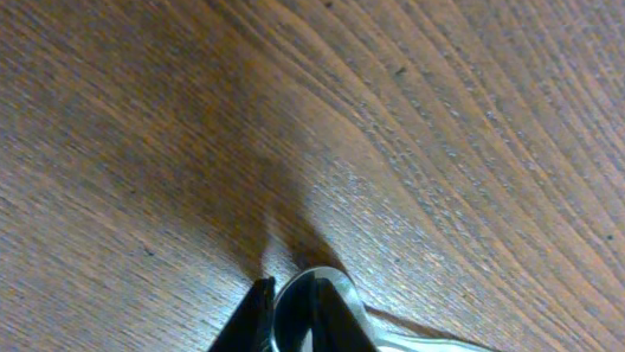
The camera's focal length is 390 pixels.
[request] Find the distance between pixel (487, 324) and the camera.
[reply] Estimated at 5.0 in.
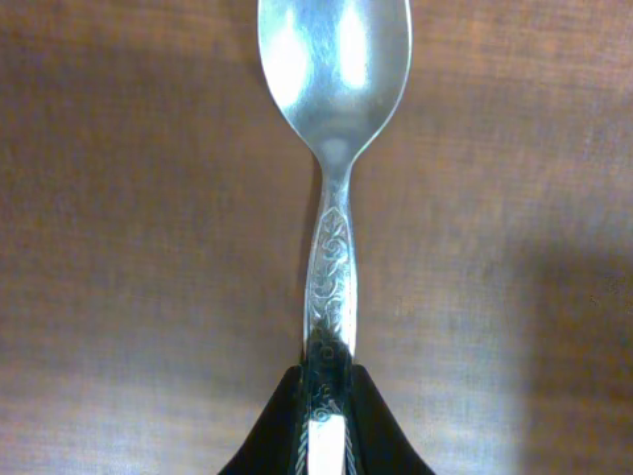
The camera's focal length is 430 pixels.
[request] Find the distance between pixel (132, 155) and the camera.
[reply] Estimated at 3.6 in.
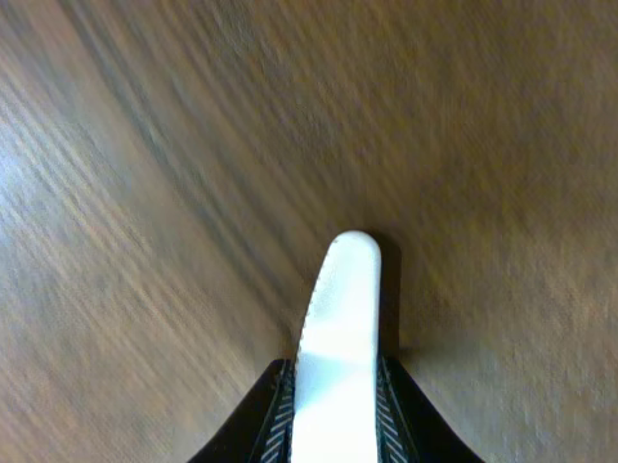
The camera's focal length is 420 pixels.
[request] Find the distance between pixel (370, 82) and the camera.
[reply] Estimated at 3.5 in.
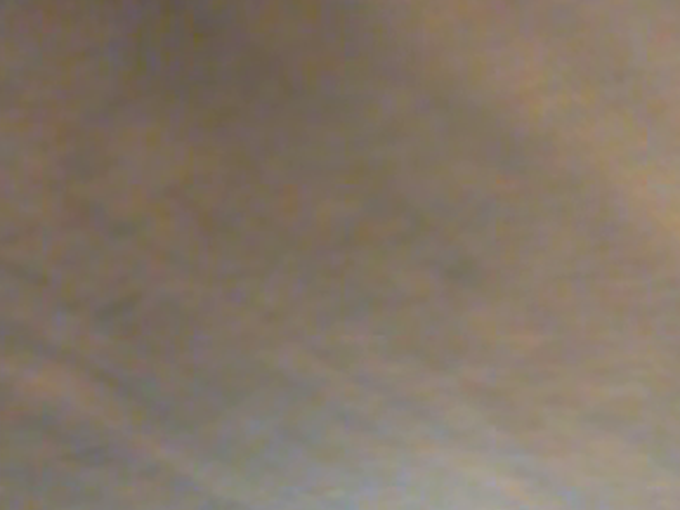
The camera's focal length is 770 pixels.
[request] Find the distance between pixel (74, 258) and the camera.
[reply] Estimated at 6.3 in.
